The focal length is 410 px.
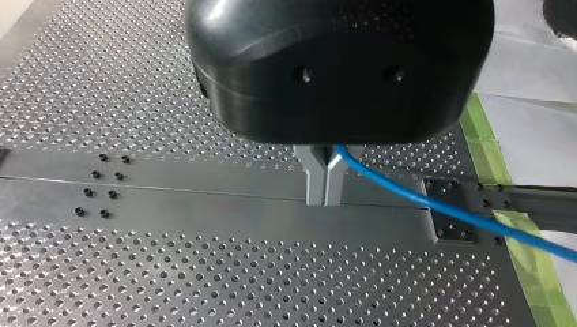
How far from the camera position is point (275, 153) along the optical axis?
60.5cm

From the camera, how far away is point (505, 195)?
1.928 ft

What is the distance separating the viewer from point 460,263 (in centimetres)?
51.1

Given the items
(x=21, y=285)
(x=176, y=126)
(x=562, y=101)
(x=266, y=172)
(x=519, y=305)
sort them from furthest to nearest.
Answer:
(x=562, y=101), (x=176, y=126), (x=266, y=172), (x=519, y=305), (x=21, y=285)

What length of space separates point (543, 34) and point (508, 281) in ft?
2.304

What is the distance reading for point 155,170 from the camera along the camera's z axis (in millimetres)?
563

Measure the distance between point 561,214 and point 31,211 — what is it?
0.698 meters

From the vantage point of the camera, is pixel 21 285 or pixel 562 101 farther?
pixel 562 101

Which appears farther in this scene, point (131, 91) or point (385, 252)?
point (131, 91)

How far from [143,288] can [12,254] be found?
15.6 cm

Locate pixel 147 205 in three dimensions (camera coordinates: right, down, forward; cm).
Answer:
(-18.5, 3.6, 52.6)

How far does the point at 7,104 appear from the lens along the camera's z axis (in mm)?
619

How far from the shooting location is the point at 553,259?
1.716 feet

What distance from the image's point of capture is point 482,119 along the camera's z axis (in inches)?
27.21

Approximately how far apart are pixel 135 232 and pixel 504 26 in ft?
2.894

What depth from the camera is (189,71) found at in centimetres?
70.6

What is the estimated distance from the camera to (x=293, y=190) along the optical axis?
562 millimetres

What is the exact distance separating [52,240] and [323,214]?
326 millimetres

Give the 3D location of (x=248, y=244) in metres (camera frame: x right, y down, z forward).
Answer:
(-0.054, 0.083, 0.502)

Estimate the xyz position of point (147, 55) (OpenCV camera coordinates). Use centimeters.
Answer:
(-25.4, -21.2, 72.4)

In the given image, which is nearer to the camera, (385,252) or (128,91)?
(385,252)

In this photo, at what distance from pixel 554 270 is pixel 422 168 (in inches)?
8.21

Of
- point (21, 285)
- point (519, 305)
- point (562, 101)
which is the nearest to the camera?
point (21, 285)
